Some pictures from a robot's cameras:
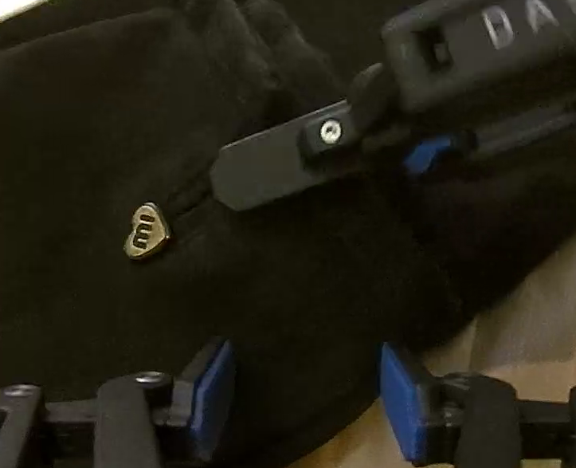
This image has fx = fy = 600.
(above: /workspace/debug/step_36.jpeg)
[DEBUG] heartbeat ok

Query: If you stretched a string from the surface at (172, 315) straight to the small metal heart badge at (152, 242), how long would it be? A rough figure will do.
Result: 25 millimetres or so.
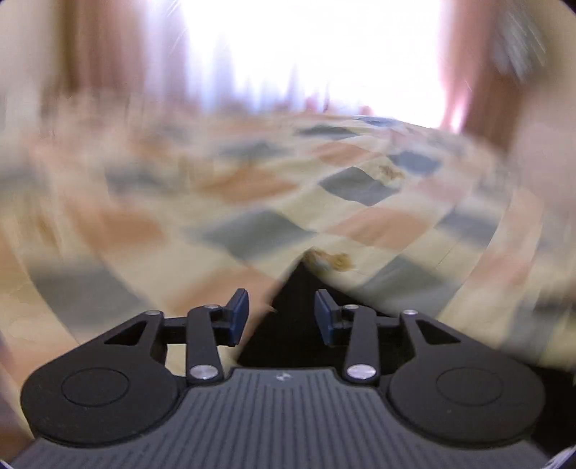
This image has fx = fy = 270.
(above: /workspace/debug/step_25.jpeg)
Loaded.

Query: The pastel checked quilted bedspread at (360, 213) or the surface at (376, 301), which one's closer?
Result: It looks like the surface at (376, 301) is nearer.
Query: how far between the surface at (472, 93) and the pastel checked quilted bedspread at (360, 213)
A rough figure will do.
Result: About 1597 millimetres, straight-line.
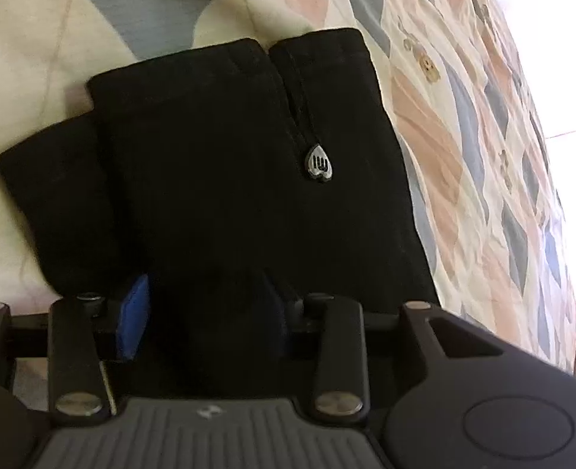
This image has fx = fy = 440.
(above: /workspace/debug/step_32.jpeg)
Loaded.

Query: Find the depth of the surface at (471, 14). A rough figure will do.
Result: Maybe 639 millimetres.
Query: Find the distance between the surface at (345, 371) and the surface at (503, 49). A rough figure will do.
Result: About 935 millimetres.
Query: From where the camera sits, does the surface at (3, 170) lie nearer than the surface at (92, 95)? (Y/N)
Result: Y
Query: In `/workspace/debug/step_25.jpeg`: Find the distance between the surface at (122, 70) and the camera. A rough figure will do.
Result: Around 1074 millimetres.
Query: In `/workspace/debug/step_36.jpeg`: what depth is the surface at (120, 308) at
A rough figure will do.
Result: Approximately 184 millimetres.
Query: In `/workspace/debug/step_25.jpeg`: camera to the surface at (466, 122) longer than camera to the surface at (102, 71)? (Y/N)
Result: Y
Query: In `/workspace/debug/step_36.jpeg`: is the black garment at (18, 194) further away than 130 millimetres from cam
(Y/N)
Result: Y
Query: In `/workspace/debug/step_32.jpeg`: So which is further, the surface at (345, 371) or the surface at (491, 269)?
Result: Probably the surface at (491, 269).
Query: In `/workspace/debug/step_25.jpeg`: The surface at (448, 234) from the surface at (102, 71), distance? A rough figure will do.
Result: About 1690 millimetres apart.
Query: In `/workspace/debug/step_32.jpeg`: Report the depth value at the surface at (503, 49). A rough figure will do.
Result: 794 millimetres or so.
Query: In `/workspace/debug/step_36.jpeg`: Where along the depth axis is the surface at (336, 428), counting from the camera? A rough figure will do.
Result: Its depth is about 183 millimetres.
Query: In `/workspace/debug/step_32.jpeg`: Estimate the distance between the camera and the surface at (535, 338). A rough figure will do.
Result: Close to 728 millimetres.
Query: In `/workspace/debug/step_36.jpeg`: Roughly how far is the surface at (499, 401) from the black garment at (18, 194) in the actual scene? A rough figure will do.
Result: It comes to 167 millimetres.
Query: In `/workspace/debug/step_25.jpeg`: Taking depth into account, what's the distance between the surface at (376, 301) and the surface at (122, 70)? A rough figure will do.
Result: Approximately 1581 millimetres.
